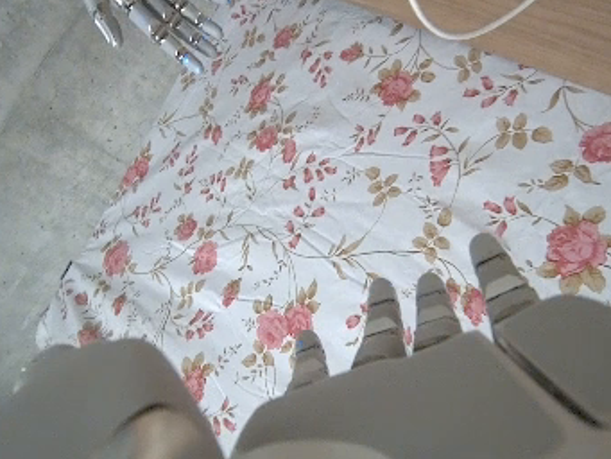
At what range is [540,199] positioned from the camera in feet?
1.524

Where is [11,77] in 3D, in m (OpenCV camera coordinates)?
(-0.605, -0.283, 0.848)

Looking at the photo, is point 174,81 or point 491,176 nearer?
point 491,176

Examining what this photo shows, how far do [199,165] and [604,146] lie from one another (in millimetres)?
669

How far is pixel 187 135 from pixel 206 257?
300mm

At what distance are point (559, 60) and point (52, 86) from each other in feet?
3.140

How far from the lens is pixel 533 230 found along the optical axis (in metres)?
0.456

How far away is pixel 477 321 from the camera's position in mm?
447

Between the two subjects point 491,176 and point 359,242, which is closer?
point 491,176

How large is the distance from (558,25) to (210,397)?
621mm

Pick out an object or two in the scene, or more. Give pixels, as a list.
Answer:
- cable (463, 36)

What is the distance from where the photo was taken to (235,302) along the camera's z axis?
25.38 inches

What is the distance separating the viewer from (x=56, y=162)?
3.195 ft

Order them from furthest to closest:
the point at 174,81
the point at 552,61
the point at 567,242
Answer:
the point at 174,81 → the point at 552,61 → the point at 567,242

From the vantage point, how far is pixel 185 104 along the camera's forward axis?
0.933 meters

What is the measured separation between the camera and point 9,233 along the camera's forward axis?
3.213ft

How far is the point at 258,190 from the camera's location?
2.338 ft

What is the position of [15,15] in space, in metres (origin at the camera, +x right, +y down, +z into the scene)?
(-0.563, -0.379, 0.808)
